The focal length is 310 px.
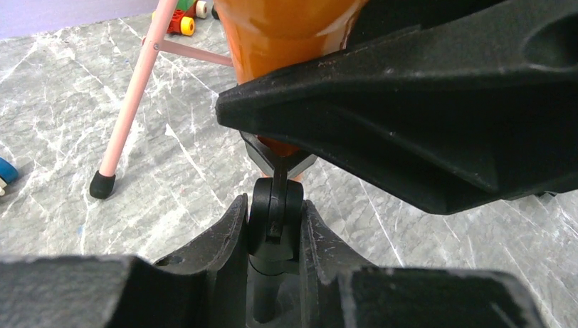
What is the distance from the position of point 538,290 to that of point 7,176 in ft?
1.751

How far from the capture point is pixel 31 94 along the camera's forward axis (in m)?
0.384

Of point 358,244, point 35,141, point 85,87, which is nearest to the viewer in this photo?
point 358,244

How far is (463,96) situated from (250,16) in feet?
0.163

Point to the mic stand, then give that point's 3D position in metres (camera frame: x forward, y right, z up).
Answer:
[274,209], at (0.118, -0.006, -0.018)

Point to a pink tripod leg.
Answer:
(129,110)

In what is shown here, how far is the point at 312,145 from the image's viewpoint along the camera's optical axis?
0.318 ft

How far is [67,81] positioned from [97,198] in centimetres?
20.2

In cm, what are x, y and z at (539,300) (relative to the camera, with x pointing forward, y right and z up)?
(29.4, 24.6, -13.4)

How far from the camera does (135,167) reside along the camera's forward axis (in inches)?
13.18

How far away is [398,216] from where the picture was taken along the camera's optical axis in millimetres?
336

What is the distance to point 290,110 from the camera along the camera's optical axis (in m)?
0.085

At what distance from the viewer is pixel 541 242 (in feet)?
1.104

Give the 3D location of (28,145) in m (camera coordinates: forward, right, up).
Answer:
(0.336, -0.286, 0.020)

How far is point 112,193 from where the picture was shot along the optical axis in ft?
1.024

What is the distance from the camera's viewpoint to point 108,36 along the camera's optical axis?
1.583 feet

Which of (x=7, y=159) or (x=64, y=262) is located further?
(x=7, y=159)

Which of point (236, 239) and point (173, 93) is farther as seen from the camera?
point (173, 93)
